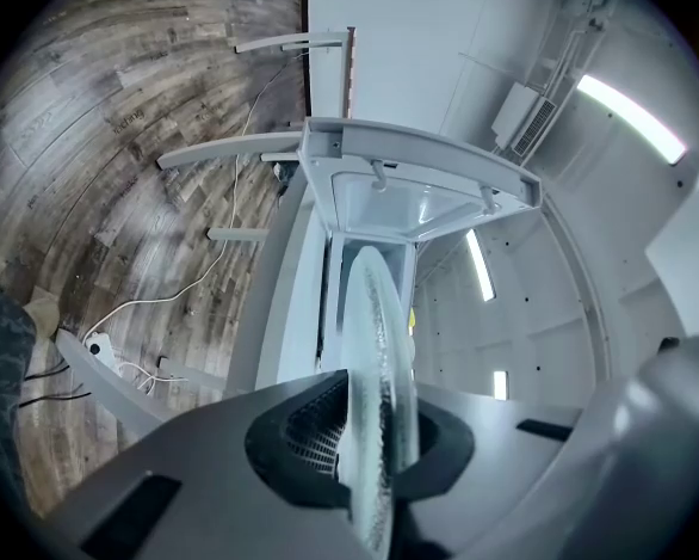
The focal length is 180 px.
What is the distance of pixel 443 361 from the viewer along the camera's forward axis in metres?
4.08

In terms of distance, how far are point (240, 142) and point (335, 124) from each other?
574 mm

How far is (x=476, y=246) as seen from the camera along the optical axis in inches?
99.65

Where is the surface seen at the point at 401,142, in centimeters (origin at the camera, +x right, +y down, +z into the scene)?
(3.9, -10.5, 11.5)

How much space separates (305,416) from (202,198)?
111.7cm

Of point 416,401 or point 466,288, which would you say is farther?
point 466,288

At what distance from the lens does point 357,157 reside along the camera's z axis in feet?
0.40

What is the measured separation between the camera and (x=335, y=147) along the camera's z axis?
4.73 inches

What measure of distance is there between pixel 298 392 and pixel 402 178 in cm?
17.5

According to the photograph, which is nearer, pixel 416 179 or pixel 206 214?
pixel 416 179

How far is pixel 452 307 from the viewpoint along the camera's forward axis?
406.5 cm

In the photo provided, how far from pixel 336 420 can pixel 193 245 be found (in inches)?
41.43

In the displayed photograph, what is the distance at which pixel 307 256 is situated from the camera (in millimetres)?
263

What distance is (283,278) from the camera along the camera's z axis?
0.677 ft

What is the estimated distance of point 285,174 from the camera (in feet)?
5.14

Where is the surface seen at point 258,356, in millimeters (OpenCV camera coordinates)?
(-98, 82, 174)

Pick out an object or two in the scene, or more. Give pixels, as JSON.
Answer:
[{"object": "plate", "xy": [377, 357]}]

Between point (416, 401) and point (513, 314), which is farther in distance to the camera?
point (513, 314)
